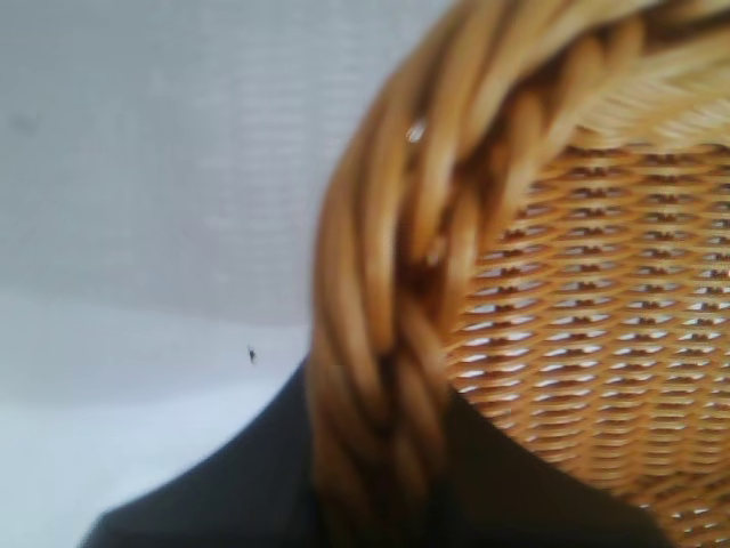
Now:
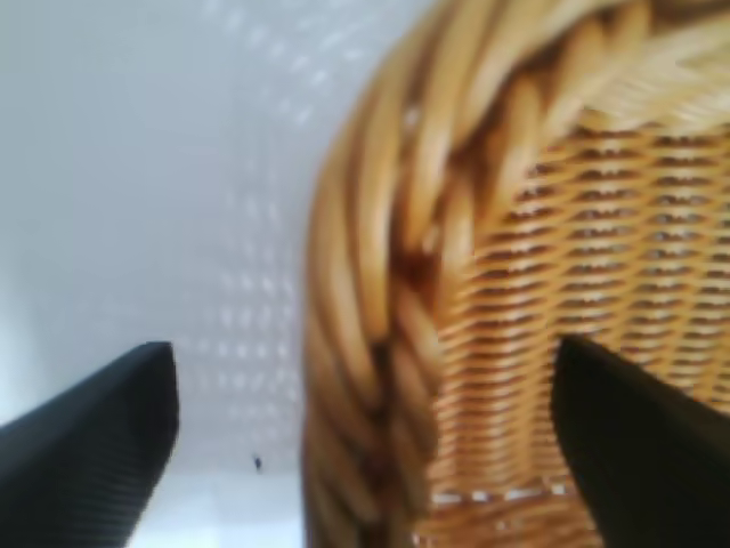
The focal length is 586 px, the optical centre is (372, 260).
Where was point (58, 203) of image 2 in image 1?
[132, 124]
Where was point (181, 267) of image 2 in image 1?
[210, 180]
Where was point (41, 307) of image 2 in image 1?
[111, 200]
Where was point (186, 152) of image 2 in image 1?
[221, 96]
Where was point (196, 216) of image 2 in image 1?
[224, 143]
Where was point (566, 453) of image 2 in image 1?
on the gripper
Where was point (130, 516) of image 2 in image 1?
on the gripper
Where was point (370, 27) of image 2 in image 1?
[349, 21]
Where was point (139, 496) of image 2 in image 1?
on the gripper
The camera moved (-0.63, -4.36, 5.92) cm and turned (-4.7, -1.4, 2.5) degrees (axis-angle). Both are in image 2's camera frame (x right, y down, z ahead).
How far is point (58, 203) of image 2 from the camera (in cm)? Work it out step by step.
Match in image 1: (132, 124)
Lens distortion: small
With the camera's turn undone = (132, 124) rotated by (4.7, 1.4, -2.5) degrees = (137, 84)
Shift in y = 84 - 203 = -119 px
Pixels from centre = 84 - 260 = -176 px
Depth = (focal length * move down - pixels from centre * move ahead) / shift = (586 * (-4.36) - (-176) * 5.92) / (-119) = (-2554.96 - (-1041.92)) / (-119) = -1513.04 / (-119) = 12.7 cm
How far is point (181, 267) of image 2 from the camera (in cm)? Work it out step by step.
Match in image 1: (210, 180)
Lens distortion: small
With the camera's turn undone = (210, 180) rotated by (4.7, 1.4, -2.5) degrees = (219, 138)
Shift in y = 138 - 267 = -129 px
Pixels from centre = 138 - 260 = -122 px
Depth = (focal length * move down - pixels from centre * move ahead) / shift = (586 * (-4.36) - (-122) * 5.92) / (-129) = (-2554.96 - (-722.24)) / (-129) = -1832.72 / (-129) = 14.2 cm
